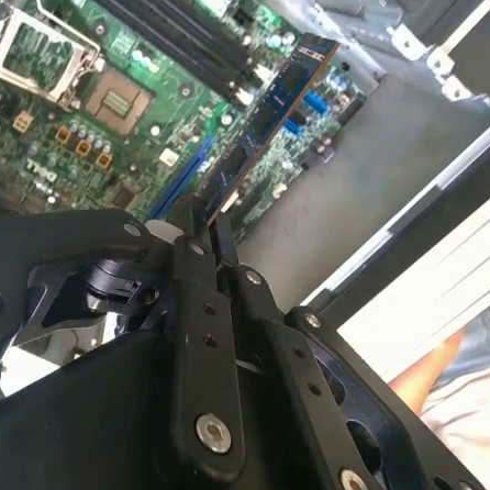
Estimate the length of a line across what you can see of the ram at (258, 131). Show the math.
Real span ≈ 6.5 cm
Endpoints: (206, 209), (323, 37)
Span in the image = √((323 − 206)² + (209 − 37)²) = 208 px
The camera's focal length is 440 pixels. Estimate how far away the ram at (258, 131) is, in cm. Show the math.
Depth = focal length × real span / span in the image = 440 × 6.5 / 208 = 13.8 cm
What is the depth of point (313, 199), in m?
0.339
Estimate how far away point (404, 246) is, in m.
0.224
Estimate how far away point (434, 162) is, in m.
0.249
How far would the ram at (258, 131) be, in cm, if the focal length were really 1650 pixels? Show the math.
Depth = focal length × real span / span in the image = 1650 × 6.5 / 208 = 51.6 cm
